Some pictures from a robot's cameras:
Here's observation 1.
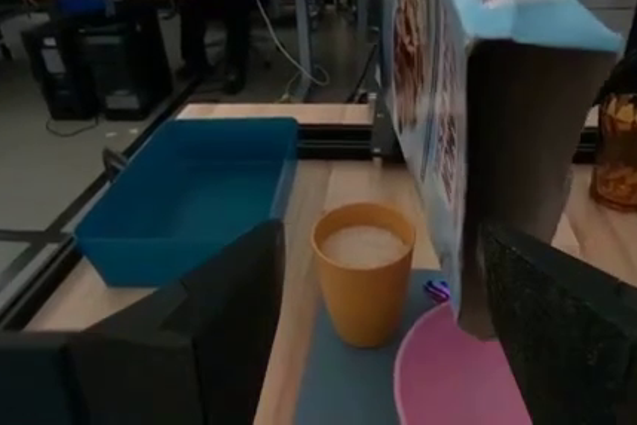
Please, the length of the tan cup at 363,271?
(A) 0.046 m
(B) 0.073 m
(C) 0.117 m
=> C
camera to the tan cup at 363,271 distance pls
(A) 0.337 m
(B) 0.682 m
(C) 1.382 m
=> A
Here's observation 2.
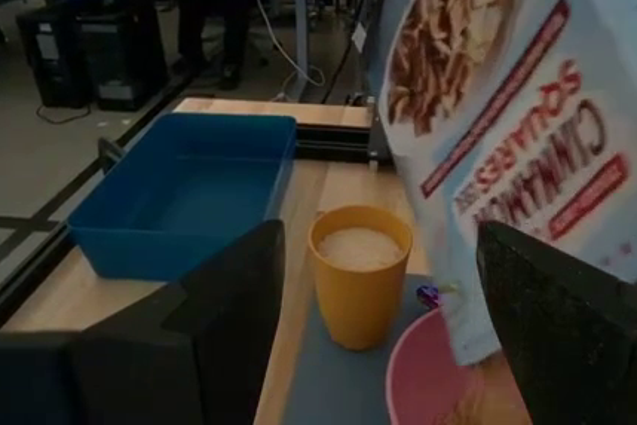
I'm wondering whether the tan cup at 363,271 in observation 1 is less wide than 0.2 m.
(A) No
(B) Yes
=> B
